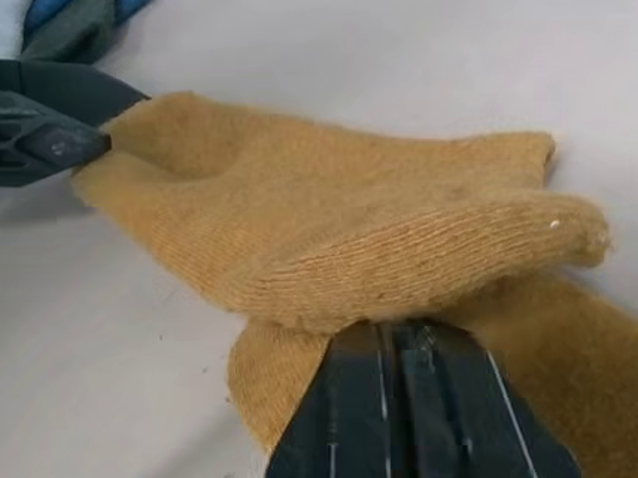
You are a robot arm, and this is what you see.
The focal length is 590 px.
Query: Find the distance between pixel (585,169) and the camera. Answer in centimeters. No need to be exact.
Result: 16 centimeters.
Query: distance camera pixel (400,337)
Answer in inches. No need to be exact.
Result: 3 inches.
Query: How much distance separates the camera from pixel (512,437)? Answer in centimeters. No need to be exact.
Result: 6 centimeters.
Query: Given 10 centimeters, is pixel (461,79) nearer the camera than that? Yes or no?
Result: No.
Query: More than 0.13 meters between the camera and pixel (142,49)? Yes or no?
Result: Yes.
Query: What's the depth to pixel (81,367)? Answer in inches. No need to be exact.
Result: 6 inches.
